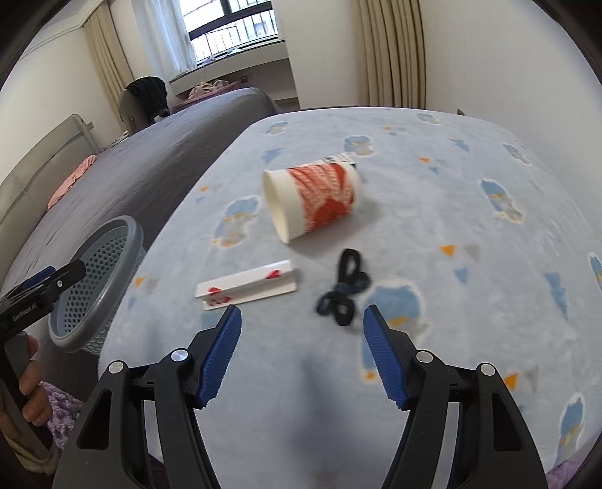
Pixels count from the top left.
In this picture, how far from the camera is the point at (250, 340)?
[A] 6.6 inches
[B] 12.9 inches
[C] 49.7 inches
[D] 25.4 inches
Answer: [A]
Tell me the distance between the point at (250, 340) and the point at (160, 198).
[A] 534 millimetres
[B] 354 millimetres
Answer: [A]
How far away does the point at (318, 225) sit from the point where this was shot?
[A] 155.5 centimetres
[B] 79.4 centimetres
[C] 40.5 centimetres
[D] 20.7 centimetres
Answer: [D]
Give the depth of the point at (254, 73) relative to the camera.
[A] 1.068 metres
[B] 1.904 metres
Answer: [B]
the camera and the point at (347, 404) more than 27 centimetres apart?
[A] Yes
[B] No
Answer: [B]
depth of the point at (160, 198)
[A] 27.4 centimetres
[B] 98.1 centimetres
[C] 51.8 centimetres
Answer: [C]
